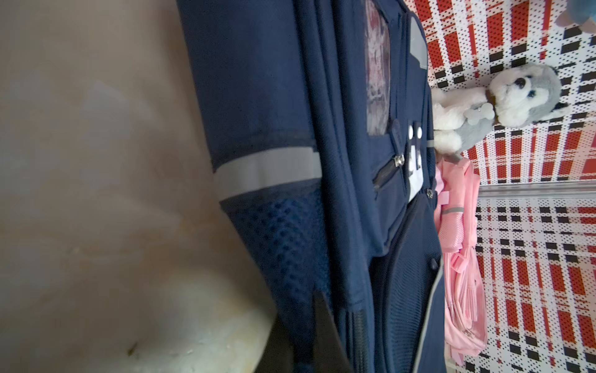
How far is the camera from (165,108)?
0.324 ft

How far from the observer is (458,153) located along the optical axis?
52.3 centimetres

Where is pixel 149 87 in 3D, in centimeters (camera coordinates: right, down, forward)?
(-6.8, -4.1, 9.4)

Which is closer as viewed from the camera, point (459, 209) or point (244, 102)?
point (244, 102)

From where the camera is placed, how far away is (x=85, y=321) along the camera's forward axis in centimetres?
7.6

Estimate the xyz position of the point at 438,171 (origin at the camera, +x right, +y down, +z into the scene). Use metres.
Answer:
(0.294, -0.026, 0.446)

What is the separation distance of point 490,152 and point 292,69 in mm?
831

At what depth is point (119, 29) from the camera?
8.8 cm

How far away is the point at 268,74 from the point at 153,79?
65 mm

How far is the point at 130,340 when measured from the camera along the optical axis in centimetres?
8.6

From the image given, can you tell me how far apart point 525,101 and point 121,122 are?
60.8 centimetres

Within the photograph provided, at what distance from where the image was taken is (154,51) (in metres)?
0.096

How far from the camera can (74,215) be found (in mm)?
75

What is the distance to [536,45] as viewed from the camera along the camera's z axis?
0.402 m

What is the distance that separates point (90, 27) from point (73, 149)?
0.150 feet

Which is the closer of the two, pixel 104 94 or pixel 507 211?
pixel 104 94

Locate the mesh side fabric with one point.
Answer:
[284,245]

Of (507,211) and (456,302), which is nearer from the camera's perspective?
(456,302)
